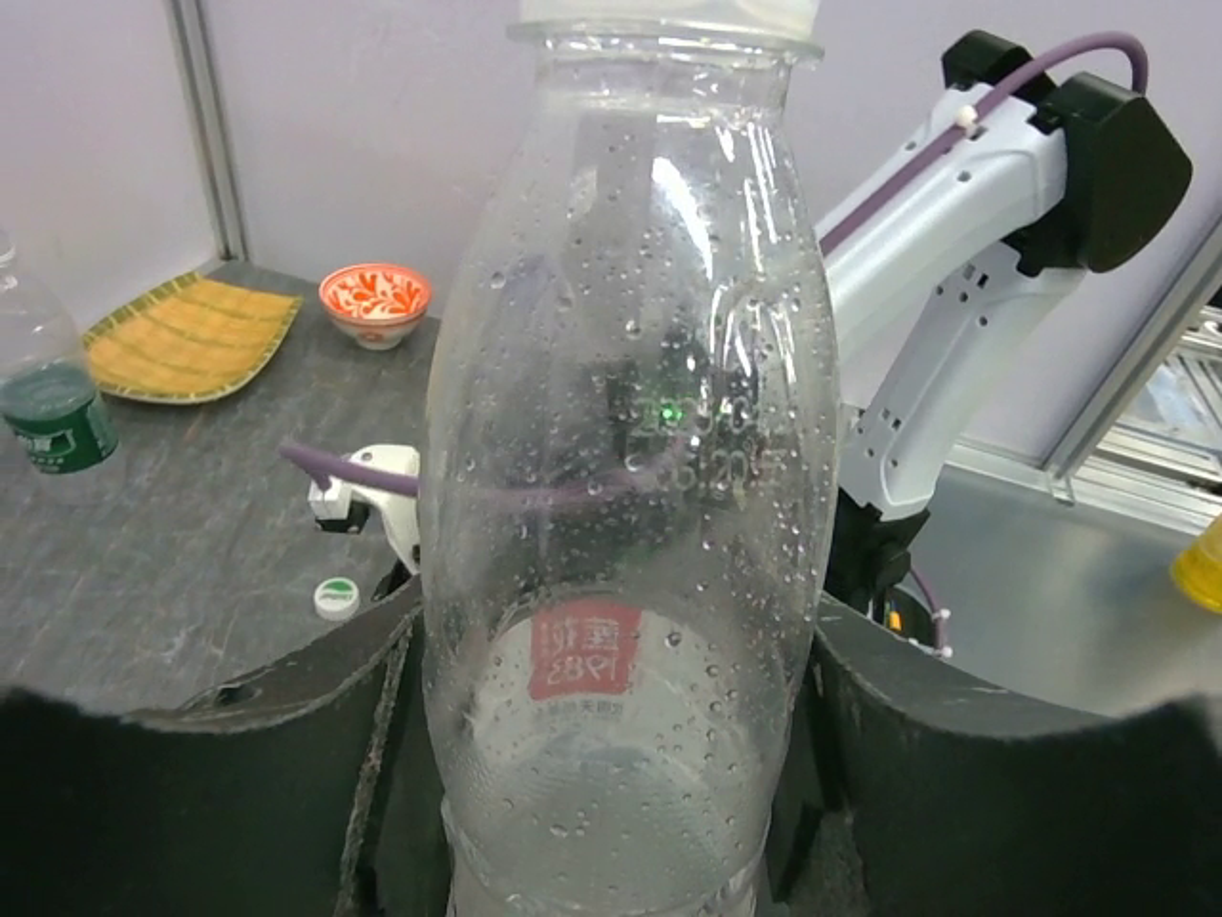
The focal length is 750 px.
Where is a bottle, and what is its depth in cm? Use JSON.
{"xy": [631, 469], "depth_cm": 7.5}
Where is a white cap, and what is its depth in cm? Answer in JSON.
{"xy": [337, 597], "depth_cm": 56.4}
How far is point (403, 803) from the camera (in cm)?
8.5
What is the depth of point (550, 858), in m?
0.086
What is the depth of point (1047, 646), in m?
0.646
